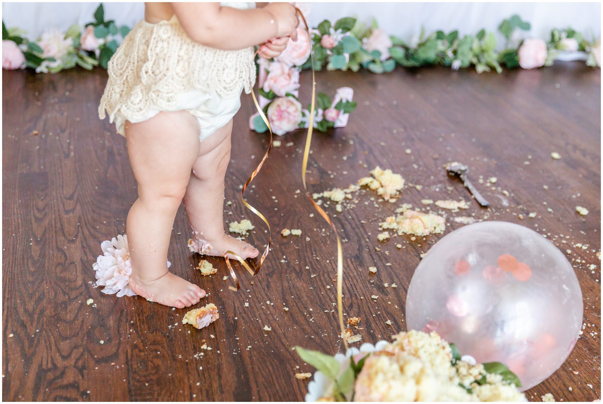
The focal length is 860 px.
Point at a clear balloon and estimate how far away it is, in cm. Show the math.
Pixel: (499, 297)
Edges: (421, 261), (577, 335)
Apparent size = sqrt((577 - 421)**2 + (335 - 261)**2) = 173 px
Actual size ~ 22.3 cm
Distance from the camera = focal length * actual size / apparent size = 860 * 22.3 / 173 = 110.9 cm
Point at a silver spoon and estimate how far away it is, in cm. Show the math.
Pixel: (465, 180)
Edges: (451, 162), (486, 205)
Apparent size = sqrt((486 - 451)**2 + (205 - 162)**2) = 55 px
Actual size ~ 11.3 cm
Distance from the camera = focal length * actual size / apparent size = 860 * 11.3 / 55 = 176.7 cm
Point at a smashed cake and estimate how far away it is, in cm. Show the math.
Pixel: (201, 316)
Edges: (182, 322), (217, 311)
Apparent size = sqrt((217 - 182)**2 + (322 - 311)**2) = 37 px
Actual size ~ 5.6 cm
Distance from the camera = focal length * actual size / apparent size = 860 * 5.6 / 37 = 130.2 cm
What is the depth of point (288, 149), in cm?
182.9
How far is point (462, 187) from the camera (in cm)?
170.8
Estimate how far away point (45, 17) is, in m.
2.279
